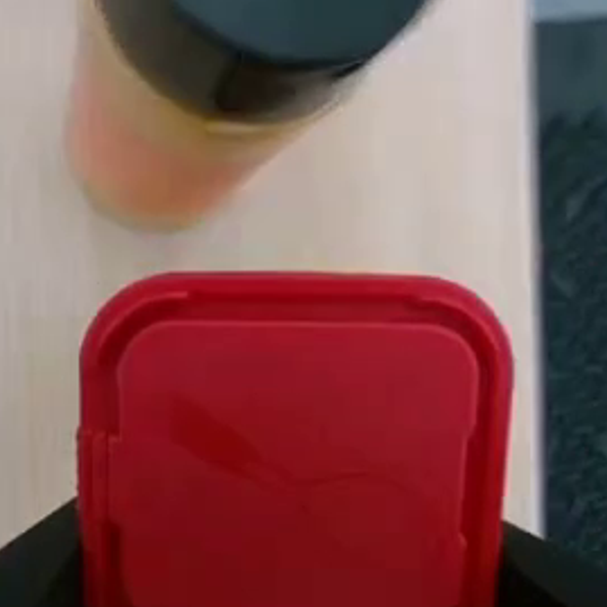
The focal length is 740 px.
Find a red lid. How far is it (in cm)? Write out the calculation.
Location: (298, 443)
Edges: (82, 538), (499, 538)
Apparent span = 499 - 82 = 417 px
Real span: about 4.7 cm
Distance = focal length * real span / apparent span = 740 * 4.7 / 417 = 8.3 cm
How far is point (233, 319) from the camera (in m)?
0.078
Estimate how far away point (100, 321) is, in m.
0.079
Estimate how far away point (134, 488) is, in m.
0.080
